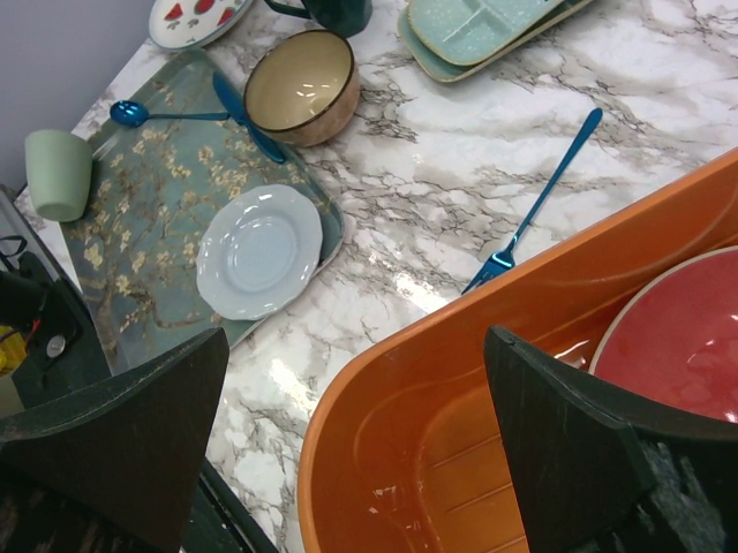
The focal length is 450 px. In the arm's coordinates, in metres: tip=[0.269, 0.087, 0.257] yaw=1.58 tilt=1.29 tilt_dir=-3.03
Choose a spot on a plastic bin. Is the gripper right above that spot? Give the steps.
Plastic bin: at (404, 466)
Going straight down, the gripper lands at: (467, 410)
Gap right in the picture: about -0.041 m
Gap up in the picture: about -0.039 m
Picture right, in the arm's axes = (cos(yaw), sin(yaw)) = (cos(1.58), sin(1.58)) = (-0.009, 1.000)
Picture up, in the arm's axes = (-sin(yaw), cos(yaw)) = (-1.000, -0.009)
Move = gap right * picture right + gap up * picture up = -0.041 * (-0.009, 1.000) + (-0.039) * (-1.000, -0.009) = (0.039, -0.041) m
New position = tip + move = (0.269, 0.087) + (0.039, -0.041) = (0.308, 0.046) m
Distance to move = sqrt(0.039^2 + (-0.041)^2) = 0.057 m
Lined up (within 0.02 m)? 0.057 >= 0.02, so no
